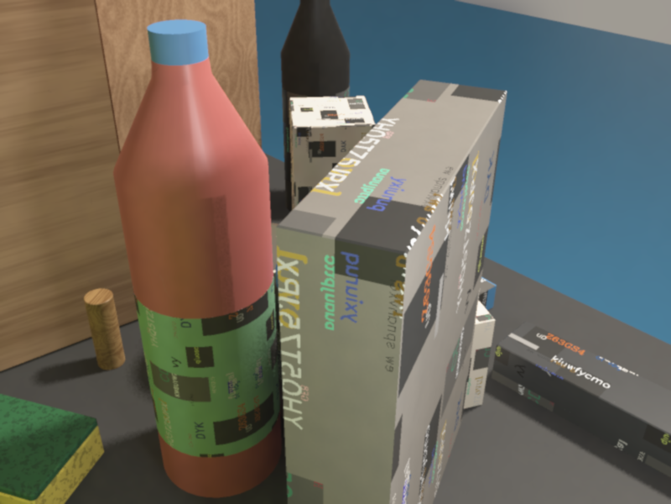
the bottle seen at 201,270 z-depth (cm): 39.5
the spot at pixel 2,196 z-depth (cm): 53.7
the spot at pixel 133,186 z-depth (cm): 37.7
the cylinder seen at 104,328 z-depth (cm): 58.2
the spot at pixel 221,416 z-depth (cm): 45.3
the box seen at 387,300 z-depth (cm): 27.4
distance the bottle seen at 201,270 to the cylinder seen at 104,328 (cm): 22.7
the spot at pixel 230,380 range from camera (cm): 44.1
